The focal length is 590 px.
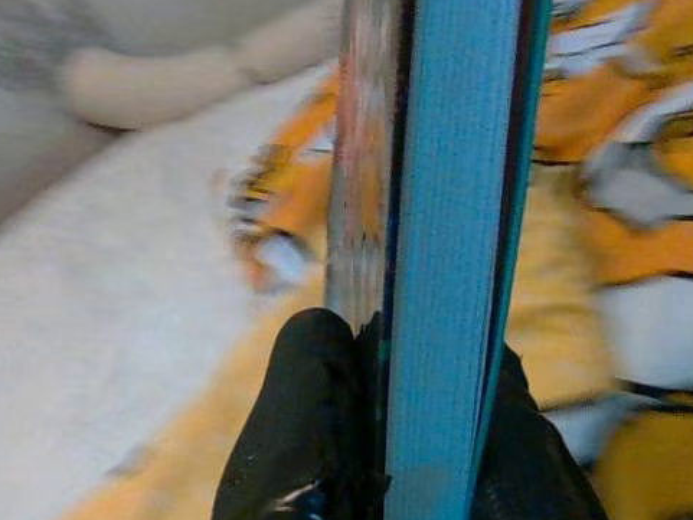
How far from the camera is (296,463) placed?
0.060 metres

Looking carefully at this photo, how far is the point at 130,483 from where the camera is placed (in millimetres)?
312

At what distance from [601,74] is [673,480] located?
1.291ft

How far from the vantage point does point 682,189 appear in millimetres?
359

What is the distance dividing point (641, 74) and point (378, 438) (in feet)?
1.717

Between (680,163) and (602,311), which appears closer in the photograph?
(602,311)

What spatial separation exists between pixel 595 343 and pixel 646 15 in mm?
506

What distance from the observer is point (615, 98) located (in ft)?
1.578

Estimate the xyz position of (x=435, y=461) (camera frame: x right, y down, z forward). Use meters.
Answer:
(0.009, 0.021, 0.061)

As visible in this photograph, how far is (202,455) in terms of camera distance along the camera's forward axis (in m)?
0.294

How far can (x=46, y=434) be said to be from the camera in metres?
0.478

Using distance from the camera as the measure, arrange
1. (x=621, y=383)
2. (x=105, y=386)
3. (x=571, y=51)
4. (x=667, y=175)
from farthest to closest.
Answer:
1. (x=571, y=51)
2. (x=105, y=386)
3. (x=667, y=175)
4. (x=621, y=383)

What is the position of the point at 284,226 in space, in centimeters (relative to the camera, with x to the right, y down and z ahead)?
(-4.4, -2.3, 41.3)

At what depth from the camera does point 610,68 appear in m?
0.507

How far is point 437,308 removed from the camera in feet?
0.197

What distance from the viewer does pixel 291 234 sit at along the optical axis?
1.337 ft

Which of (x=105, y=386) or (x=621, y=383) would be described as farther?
(x=105, y=386)

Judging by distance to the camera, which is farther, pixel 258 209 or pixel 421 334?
pixel 258 209

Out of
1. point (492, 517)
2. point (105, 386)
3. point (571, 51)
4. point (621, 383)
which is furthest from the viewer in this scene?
point (571, 51)

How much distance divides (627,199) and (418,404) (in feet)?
1.186

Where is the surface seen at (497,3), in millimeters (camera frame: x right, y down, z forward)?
(15, -25, 59)

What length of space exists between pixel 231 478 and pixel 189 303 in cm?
51.8

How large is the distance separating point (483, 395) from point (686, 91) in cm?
48.5
